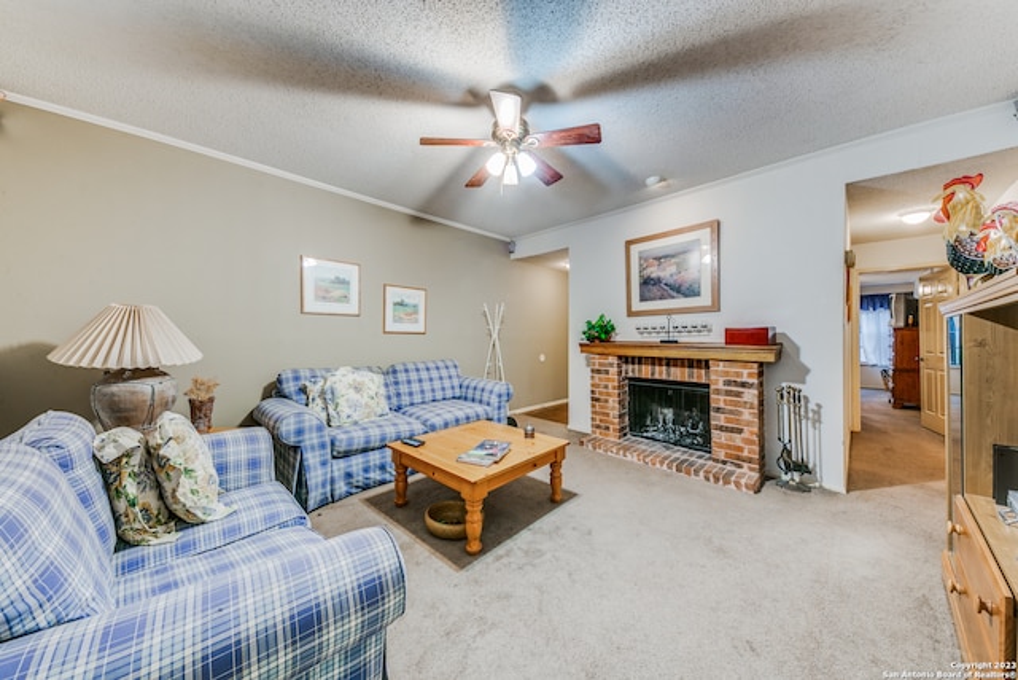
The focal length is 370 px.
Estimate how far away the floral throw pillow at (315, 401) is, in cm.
285.0
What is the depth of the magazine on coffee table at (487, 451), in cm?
218.8
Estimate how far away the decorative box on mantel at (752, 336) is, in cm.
287.5
